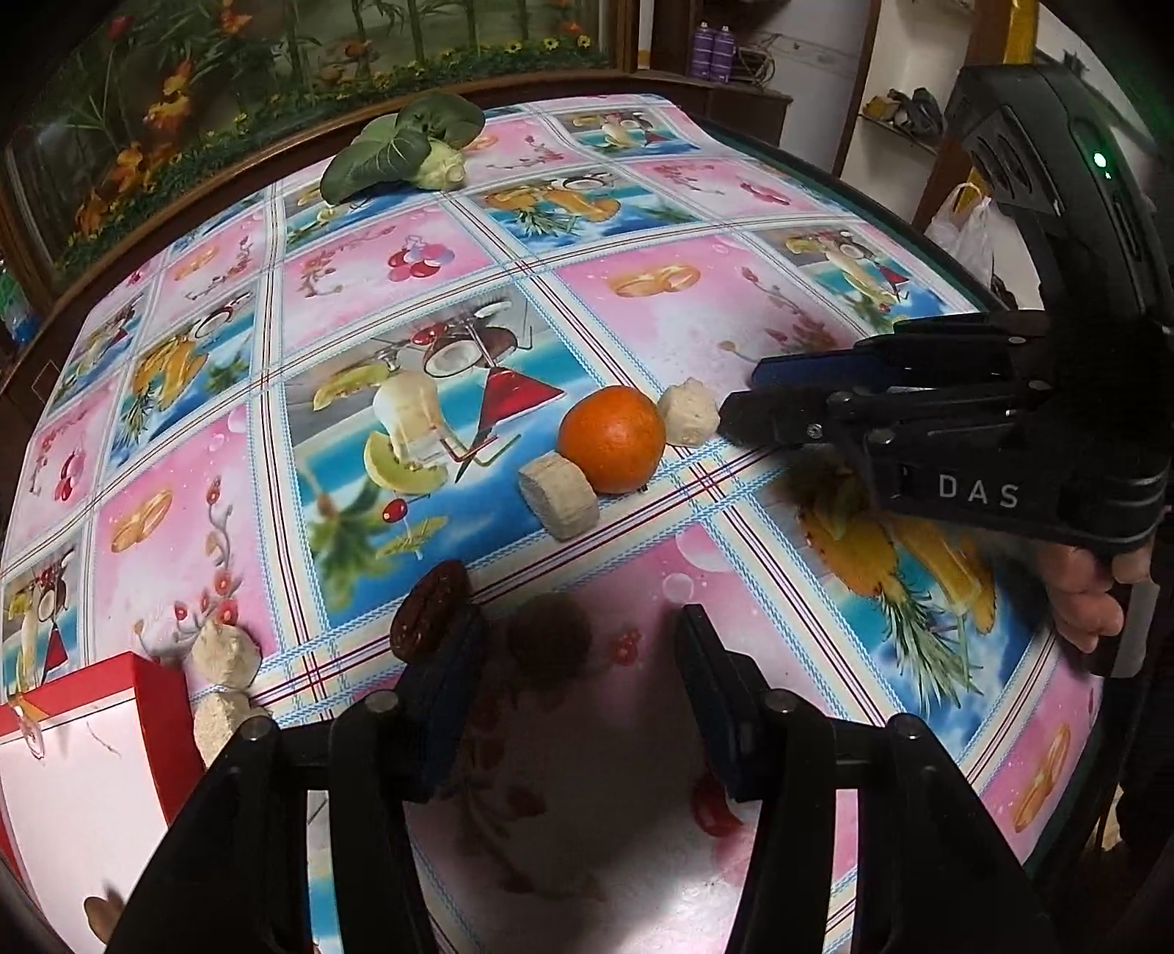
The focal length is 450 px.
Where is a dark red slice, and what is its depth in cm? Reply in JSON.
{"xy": [434, 610], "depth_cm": 11.4}
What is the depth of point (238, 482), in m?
0.148
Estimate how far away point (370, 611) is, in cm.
12.6
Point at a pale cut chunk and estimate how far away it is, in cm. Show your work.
Pixel: (560, 496)
Opposite edges: (535, 458), (584, 532)
Size in the image = √((584 − 535)² + (532 − 458)²) = 89 px
Physical size ≈ 2.6 cm
Distance from the camera = focal length × physical size ÷ size in the image = 450 × 2.6 ÷ 89 = 13.1 cm
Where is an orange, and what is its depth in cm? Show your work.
Pixel: (613, 439)
Opposite edges: (581, 399), (651, 476)
Size in the image = √((651 − 581)² + (476 − 399)²) = 104 px
Physical size ≈ 3.0 cm
Distance from the camera = focal length × physical size ÷ size in the image = 450 × 3.0 ÷ 104 = 13.0 cm
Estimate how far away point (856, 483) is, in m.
0.151
